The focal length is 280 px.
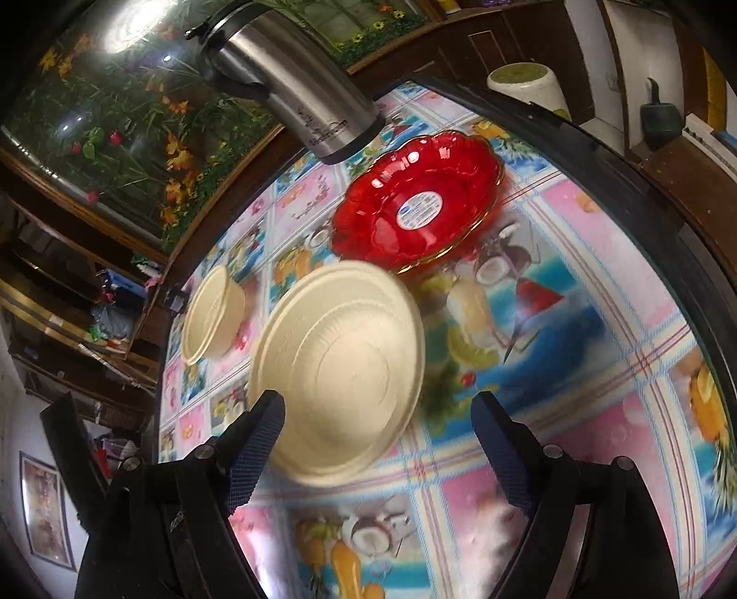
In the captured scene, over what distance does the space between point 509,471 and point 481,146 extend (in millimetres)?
225

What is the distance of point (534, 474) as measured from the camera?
6.3cm

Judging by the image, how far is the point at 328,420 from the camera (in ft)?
0.66

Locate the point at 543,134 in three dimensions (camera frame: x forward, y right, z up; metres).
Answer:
(0.181, 0.149, 0.163)

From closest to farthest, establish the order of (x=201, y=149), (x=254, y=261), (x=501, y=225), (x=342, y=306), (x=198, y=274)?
(x=501, y=225), (x=342, y=306), (x=254, y=261), (x=198, y=274), (x=201, y=149)

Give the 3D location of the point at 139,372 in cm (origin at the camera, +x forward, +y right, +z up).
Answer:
(173.6, -199.4, -46.7)

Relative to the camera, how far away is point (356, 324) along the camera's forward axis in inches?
8.66

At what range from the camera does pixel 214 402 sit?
325mm

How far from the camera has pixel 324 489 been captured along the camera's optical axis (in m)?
0.18

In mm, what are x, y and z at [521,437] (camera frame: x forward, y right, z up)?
(78, 47, -39)

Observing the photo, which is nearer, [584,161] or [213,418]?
[584,161]

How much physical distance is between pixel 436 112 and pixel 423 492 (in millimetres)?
403

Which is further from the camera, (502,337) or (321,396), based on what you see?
(321,396)

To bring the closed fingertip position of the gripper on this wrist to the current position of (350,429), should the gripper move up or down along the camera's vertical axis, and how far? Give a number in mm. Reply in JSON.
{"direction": "down", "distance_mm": 42}

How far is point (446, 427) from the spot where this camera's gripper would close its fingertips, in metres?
0.06

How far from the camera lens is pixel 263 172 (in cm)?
105.9

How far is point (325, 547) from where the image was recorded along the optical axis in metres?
0.16

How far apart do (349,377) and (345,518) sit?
108 mm

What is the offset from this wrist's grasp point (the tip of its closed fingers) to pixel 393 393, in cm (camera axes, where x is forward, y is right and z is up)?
(5.2, 1.0, -1.3)

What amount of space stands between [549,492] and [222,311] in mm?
336

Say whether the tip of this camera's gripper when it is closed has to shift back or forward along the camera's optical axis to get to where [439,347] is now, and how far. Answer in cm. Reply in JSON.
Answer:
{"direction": "forward", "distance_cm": 5.0}

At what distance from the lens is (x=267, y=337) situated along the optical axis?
0.22m

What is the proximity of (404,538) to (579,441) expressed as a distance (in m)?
0.12

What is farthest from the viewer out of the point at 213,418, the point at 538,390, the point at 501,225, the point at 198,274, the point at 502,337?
the point at 198,274

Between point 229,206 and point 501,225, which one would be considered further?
point 229,206

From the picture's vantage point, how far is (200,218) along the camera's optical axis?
1.12 m

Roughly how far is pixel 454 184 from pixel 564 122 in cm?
15.3
